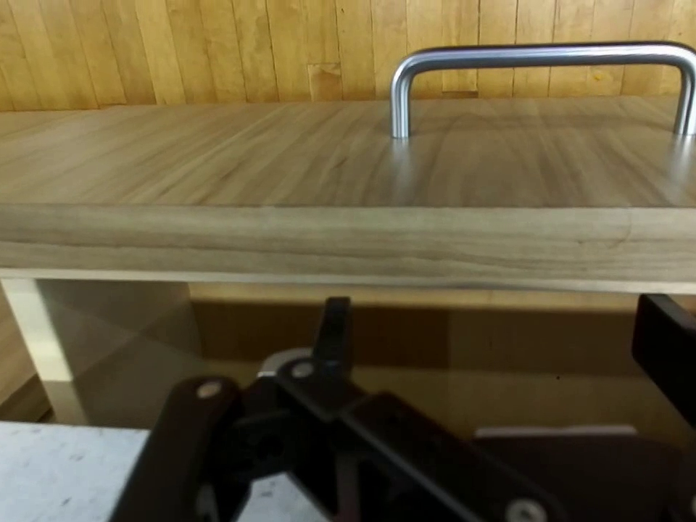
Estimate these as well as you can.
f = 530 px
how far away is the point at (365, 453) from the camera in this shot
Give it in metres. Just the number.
0.090
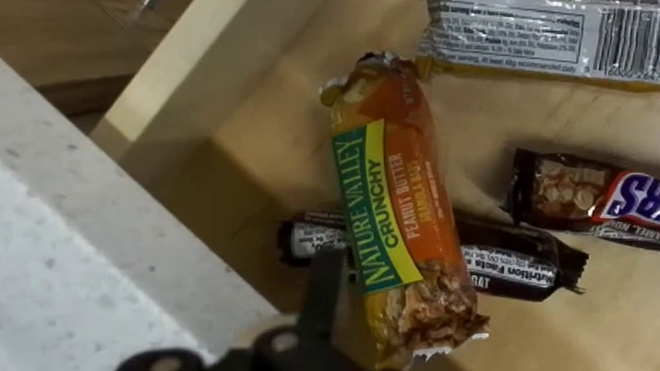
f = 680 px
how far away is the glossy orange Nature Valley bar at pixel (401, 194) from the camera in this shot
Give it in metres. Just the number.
0.239
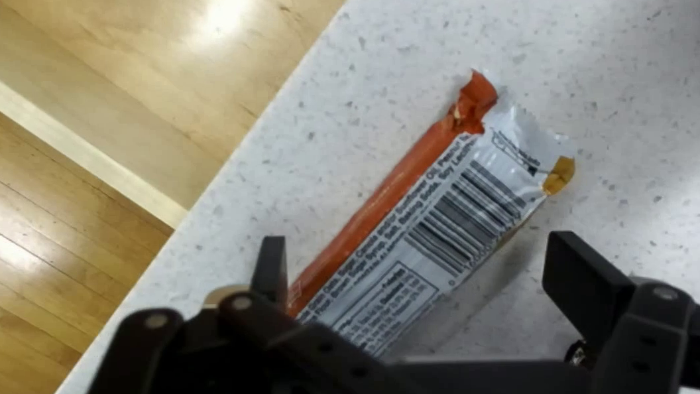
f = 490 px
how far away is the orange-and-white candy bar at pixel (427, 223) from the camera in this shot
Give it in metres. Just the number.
0.154
